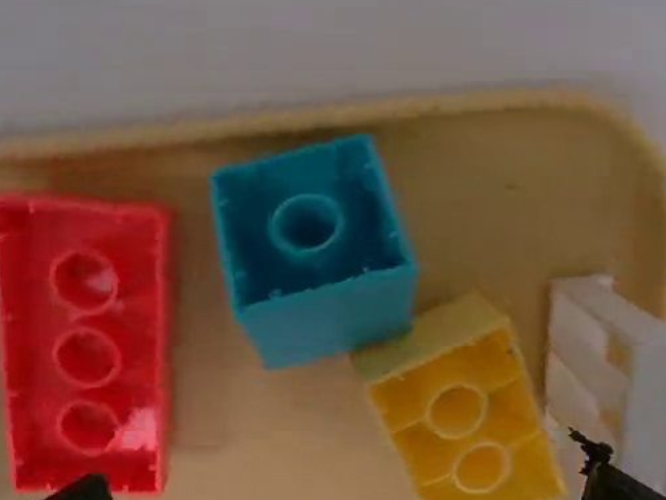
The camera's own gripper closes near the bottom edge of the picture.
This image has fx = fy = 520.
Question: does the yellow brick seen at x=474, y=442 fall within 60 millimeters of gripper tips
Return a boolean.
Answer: true

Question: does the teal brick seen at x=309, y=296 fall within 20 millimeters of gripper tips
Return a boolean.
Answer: false

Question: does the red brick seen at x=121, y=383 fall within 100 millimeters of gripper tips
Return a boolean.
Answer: true

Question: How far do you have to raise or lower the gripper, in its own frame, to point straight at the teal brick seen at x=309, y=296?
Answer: up by 34 millimeters

